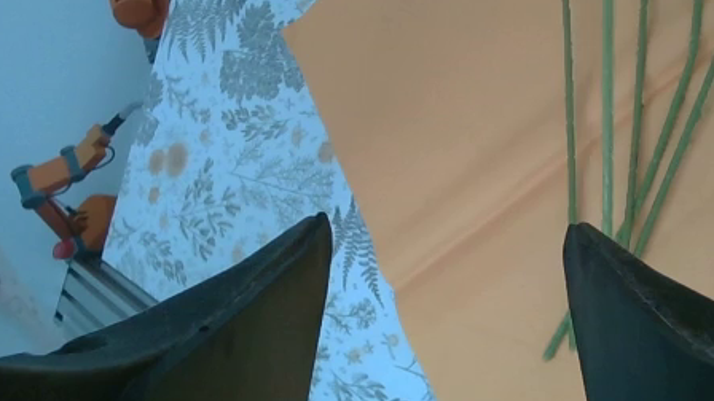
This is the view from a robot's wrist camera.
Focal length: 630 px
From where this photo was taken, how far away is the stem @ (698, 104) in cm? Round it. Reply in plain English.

In camera coordinates, the stem @ (698, 104) has a depth of 37 centimetres.

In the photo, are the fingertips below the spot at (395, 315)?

No.

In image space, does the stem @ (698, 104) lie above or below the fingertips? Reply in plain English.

The stem @ (698, 104) appears above the fingertips in the image.

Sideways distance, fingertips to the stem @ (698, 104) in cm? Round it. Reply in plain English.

Taken left-right from the claw, the stem @ (698, 104) is located 15 centimetres right.

